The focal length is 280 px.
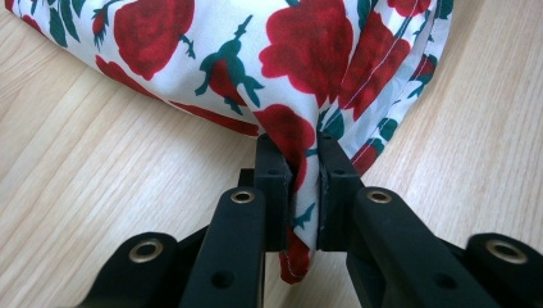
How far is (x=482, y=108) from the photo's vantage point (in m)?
0.124

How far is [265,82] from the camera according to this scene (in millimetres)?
83

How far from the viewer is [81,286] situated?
0.322 feet

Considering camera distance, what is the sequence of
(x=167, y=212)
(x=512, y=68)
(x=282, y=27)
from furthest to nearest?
(x=512, y=68) > (x=167, y=212) > (x=282, y=27)

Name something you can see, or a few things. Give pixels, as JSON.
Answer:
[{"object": "cloth", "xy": [307, 58]}]

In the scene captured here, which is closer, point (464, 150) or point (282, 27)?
point (282, 27)

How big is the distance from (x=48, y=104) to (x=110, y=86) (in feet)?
0.097

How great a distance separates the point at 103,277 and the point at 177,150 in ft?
0.234

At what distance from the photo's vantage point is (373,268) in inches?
2.73

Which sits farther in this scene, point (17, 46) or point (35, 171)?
point (17, 46)

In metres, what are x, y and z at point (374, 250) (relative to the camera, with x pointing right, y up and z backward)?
(0.023, -0.021, -0.061)

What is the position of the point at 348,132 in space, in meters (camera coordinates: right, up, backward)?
(0.029, 0.008, -0.105)

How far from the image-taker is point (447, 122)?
0.122 meters

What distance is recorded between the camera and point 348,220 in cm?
7.8

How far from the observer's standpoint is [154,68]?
0.321ft

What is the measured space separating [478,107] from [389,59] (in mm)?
50

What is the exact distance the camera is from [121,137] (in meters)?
0.122

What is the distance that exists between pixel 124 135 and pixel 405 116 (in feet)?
0.396
